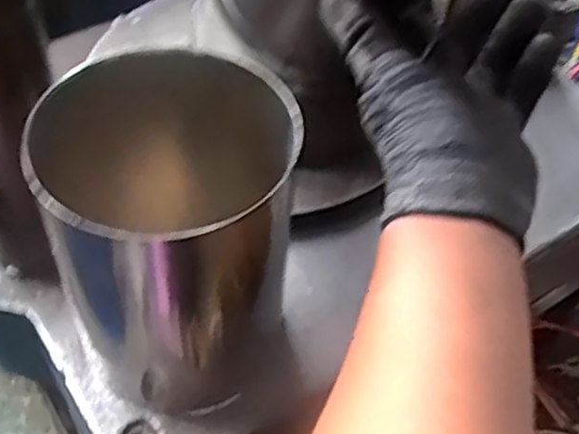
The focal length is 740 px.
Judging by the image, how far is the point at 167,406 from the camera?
41.9cm

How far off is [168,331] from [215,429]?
0.064 meters

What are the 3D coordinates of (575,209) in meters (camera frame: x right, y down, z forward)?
(0.206, -0.005, 0.542)

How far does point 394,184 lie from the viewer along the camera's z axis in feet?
1.143

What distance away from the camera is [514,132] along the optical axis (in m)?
0.406

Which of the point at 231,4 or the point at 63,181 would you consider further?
the point at 231,4

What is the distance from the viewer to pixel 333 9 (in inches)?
14.77

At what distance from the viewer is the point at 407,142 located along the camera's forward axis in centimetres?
34.0

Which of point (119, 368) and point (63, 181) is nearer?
point (63, 181)

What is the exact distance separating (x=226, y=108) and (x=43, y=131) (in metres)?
0.092

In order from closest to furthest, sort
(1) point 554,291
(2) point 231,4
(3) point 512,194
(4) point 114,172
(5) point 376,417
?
(5) point 376,417, (3) point 512,194, (4) point 114,172, (2) point 231,4, (1) point 554,291

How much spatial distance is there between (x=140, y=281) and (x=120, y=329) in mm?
31

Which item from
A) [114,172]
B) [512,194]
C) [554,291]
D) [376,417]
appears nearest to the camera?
[376,417]

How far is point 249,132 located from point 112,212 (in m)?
0.083

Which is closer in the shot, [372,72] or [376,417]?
[376,417]

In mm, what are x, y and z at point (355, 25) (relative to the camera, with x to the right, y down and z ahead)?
(33, -95, 370)

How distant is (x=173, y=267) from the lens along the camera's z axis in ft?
1.267

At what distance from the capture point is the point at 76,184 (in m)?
0.375

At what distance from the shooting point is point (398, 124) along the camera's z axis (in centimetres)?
34.4

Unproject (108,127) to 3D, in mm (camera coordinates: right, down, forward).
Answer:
(-92, -45, 375)

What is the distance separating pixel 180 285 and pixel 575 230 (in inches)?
11.55

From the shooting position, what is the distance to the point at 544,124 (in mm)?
590

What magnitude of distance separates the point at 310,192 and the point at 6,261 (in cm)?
20.5
